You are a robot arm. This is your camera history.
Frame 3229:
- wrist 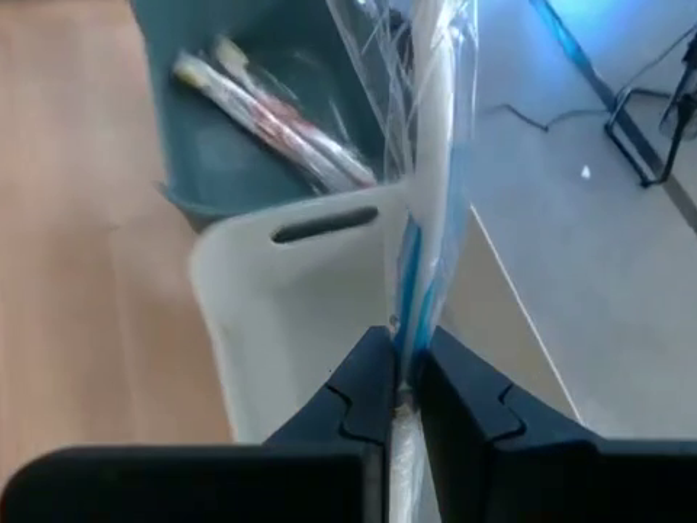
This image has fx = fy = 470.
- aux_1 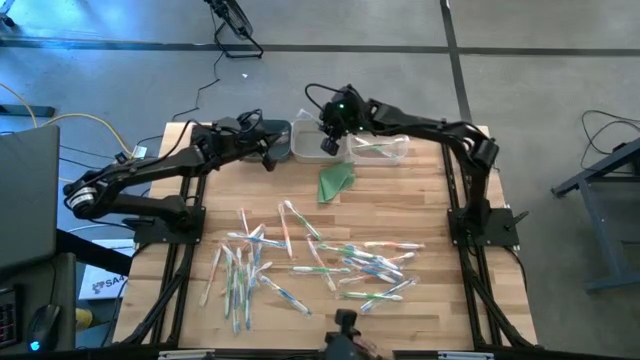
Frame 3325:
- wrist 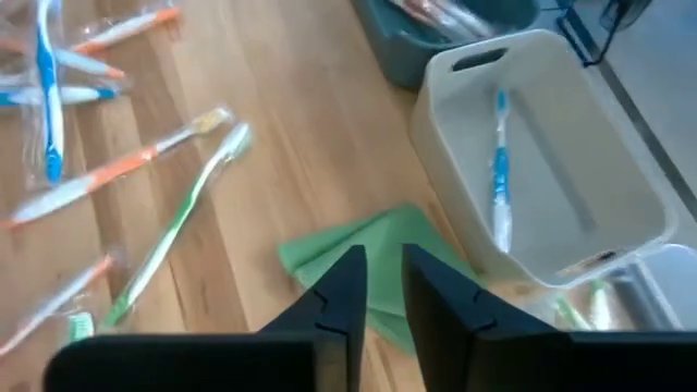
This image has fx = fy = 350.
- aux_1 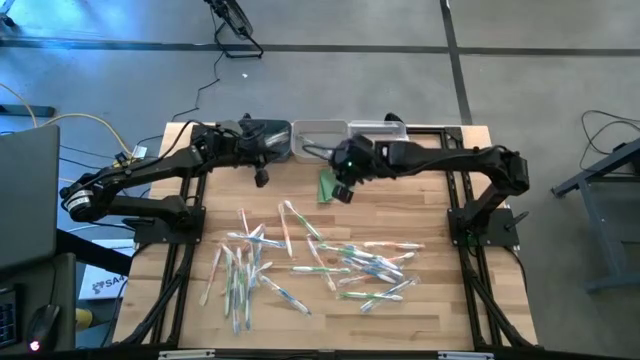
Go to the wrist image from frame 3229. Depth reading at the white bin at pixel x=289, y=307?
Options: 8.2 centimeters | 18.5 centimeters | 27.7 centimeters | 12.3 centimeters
27.7 centimeters
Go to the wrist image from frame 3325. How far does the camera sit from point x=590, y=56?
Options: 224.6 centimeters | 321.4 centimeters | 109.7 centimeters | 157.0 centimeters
157.0 centimeters
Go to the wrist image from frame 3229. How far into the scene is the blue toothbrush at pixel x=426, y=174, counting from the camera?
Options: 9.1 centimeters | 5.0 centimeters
9.1 centimeters
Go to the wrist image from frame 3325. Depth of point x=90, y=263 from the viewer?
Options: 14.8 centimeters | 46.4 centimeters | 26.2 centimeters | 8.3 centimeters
26.2 centimeters
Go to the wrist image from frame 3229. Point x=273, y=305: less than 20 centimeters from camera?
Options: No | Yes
No
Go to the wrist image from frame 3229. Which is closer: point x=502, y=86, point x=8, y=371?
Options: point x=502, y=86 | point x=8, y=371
point x=8, y=371
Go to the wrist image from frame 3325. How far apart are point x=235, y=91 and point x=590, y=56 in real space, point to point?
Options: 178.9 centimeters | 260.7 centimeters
178.9 centimeters
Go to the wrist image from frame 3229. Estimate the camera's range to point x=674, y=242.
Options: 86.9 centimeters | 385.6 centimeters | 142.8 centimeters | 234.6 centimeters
142.8 centimeters
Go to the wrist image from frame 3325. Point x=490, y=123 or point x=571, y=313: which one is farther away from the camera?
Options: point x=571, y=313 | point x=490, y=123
point x=490, y=123
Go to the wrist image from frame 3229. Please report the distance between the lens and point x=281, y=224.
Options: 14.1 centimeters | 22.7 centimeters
22.7 centimeters
